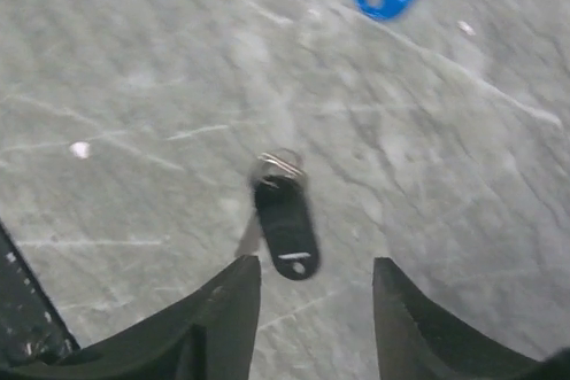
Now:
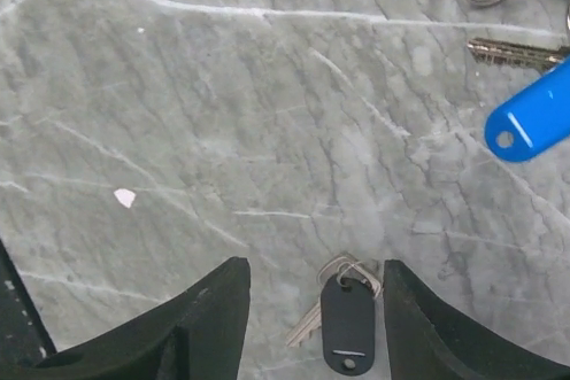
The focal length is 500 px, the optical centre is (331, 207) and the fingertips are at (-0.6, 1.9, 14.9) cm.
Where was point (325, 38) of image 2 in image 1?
out of view
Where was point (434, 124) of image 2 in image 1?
[309, 4]
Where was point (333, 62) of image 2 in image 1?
out of view
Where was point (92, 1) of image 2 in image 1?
out of view
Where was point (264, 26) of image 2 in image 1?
out of view
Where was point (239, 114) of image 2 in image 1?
[150, 45]
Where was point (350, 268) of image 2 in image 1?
[274, 166]
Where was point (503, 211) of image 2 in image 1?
[395, 73]
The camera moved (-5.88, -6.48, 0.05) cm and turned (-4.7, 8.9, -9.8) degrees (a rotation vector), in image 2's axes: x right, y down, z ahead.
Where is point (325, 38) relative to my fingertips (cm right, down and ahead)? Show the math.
Same point in image 1: out of view, so can't triangulate
Depth by eye ~ 17.6 cm
Right of the camera = (x - centre x) * depth / focal length = (325 - 331) * 17.6 / 500 = -0.2 cm
Down from the camera = (y - centre y) * depth / focal length = (38 - 207) * 17.6 / 500 = -5.9 cm
From the fingertips = (right, down, depth) - fingertips = (-0.2, -5.9, 17.6) - (-0.6, 1.9, 14.9) = (0.4, -7.8, 2.7) cm
Would closing now pinch that exact spot? no
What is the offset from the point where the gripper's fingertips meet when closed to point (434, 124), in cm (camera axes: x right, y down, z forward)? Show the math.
Same point in image 1: (309, 4)
Lens distortion: small
With the camera's turn undone = (309, 4) rotated by (4.7, -8.9, 9.8) degrees = (269, -56)
Parallax in y = -56 - 124 = -180 px
Pixels from centre = -56 - 207 = -263 px
Depth = (focal length * move down - pixels from centre * move ahead) / parallax = (500 * (-6.48) - (-263) * 0.05) / (-180) = (-3240 - (-13.15)) / (-180) = -3226.85 / (-180) = 17.9 cm
Right of the camera = (x - centre x) * depth / focal length = (434 - 331) * 17.9 / 500 = 3.7 cm
Down from the camera = (y - centre y) * depth / focal length = (124 - 207) * 17.9 / 500 = -3.0 cm
From the fingertips = (right, down, depth) - fingertips = (3.7, -3.0, 17.9) - (-0.6, 1.9, 14.9) = (4.3, -4.9, 3.0) cm
Would closing now pinch that exact spot? no
